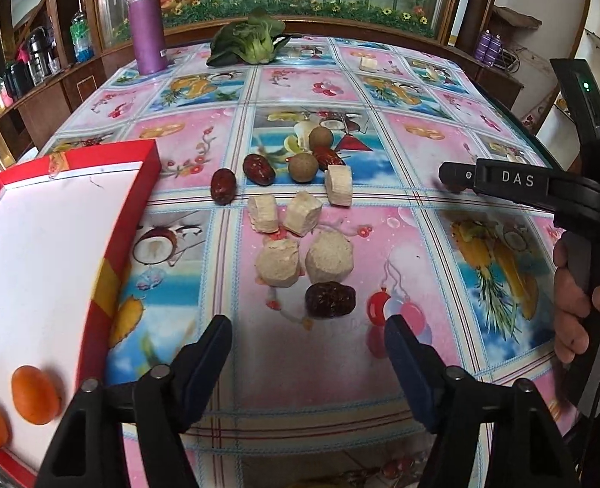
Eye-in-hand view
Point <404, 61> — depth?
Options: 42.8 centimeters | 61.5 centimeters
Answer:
42.8 centimeters
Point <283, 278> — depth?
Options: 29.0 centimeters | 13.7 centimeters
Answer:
13.7 centimeters
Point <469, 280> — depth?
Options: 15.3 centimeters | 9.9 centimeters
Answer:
15.3 centimeters
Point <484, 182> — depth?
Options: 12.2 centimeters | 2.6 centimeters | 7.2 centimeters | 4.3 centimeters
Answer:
12.2 centimeters
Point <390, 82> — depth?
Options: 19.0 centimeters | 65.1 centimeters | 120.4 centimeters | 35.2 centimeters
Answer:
35.2 centimeters
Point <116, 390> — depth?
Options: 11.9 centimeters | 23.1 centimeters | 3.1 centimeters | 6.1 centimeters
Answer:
6.1 centimeters
